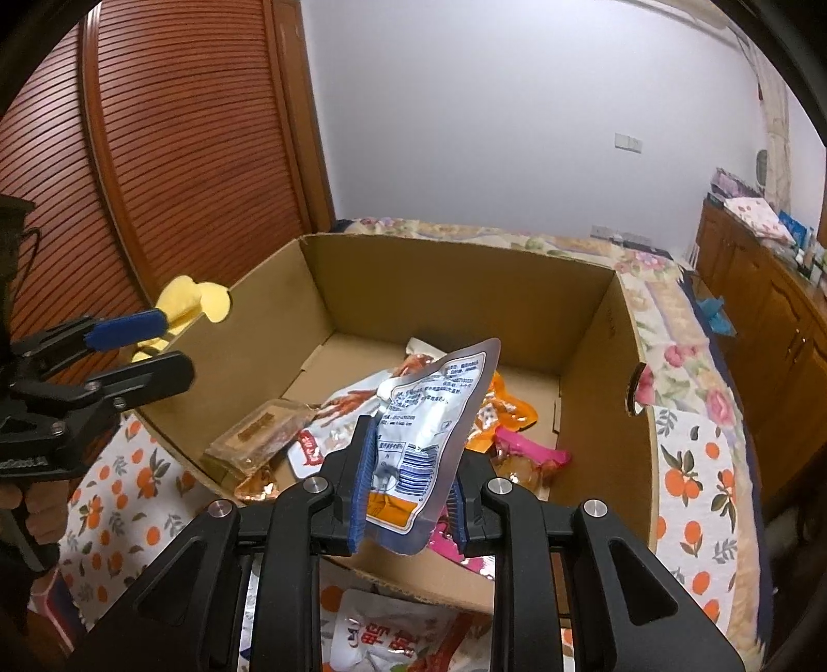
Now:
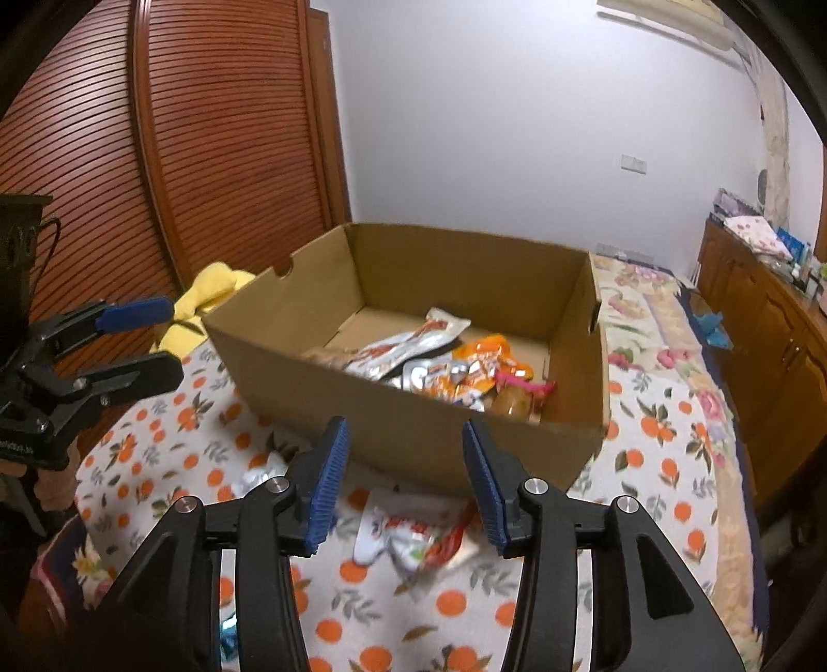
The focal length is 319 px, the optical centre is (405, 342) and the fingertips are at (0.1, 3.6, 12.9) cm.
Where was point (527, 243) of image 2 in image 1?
[535, 256]
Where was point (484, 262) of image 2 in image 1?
[475, 282]
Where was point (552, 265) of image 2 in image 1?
[566, 285]
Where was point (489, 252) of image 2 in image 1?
[481, 269]
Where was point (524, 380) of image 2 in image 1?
[528, 436]
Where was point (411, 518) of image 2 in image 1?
[392, 627]
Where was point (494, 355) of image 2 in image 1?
[489, 400]
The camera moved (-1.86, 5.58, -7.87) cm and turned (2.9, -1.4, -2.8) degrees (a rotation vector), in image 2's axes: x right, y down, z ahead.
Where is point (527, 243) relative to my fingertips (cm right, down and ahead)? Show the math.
Match in image 1: (535, 256)
Lens distortion: too large to triangulate
Depth by eye ≈ 31.2 cm
Right of the camera ≈ 13.1 cm
Down from the camera ≈ -10.6 cm
From the fingertips = (right, down, depth) - fingertips = (13.1, -10.6, 31.2) - (0.1, 3.6, 12.9) = (13.0, -14.2, 18.3) cm
Between the fingers? no
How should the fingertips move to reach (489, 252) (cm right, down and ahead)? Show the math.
Match in image 1: (481, 269)
Lens distortion: too large to triangulate
Depth by eye ≈ 33.8 cm
Right of the camera ≈ 9.4 cm
Down from the camera ≈ -10.1 cm
From the fingertips = (right, down, depth) - fingertips = (9.4, -10.1, 33.8) - (0.1, 3.6, 12.9) = (9.3, -13.7, 20.9) cm
Between the fingers? no
